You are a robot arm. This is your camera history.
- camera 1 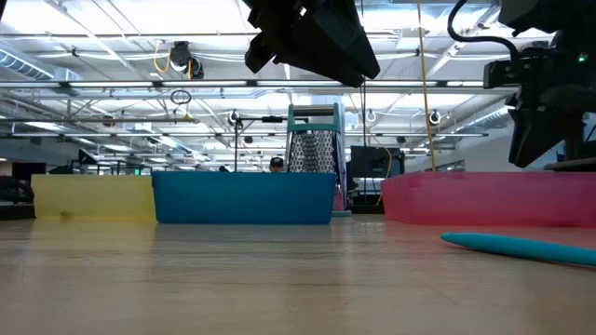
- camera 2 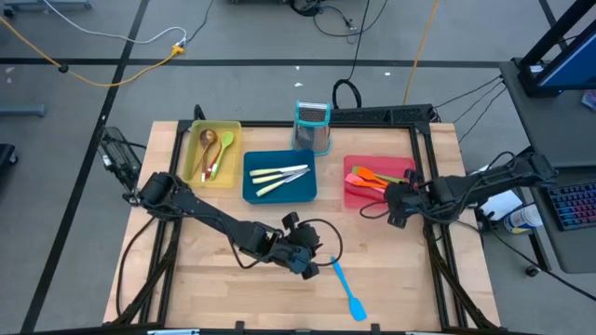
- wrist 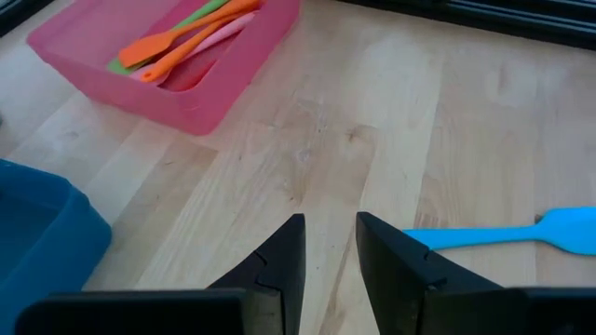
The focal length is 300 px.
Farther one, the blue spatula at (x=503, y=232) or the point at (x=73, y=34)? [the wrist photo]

the point at (x=73, y=34)

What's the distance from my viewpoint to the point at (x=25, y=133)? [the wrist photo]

about 30.5 cm

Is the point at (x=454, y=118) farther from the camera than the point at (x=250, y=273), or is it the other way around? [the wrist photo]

the point at (x=454, y=118)

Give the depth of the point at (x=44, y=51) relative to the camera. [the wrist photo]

about 27.6 cm

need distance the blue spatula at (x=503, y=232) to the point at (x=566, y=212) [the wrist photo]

about 6.1 cm

